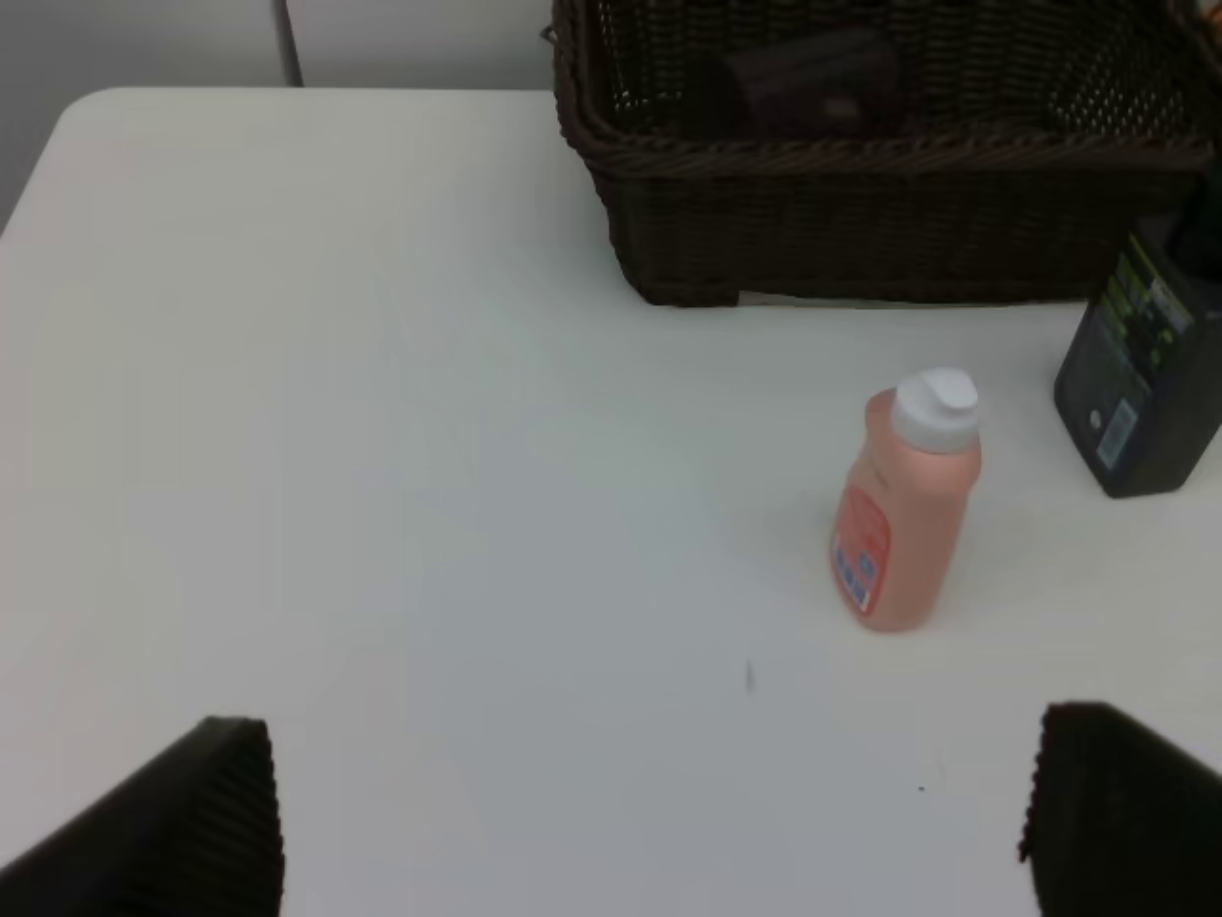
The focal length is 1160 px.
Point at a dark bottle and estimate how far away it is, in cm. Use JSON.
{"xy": [1138, 383], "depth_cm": 45.1}
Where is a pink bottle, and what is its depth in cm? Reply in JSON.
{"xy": [913, 472], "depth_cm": 37.9}
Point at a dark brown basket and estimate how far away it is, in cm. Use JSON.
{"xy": [1072, 113], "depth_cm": 65.7}
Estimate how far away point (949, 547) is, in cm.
40.7
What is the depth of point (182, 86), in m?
0.68
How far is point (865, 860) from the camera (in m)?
0.38
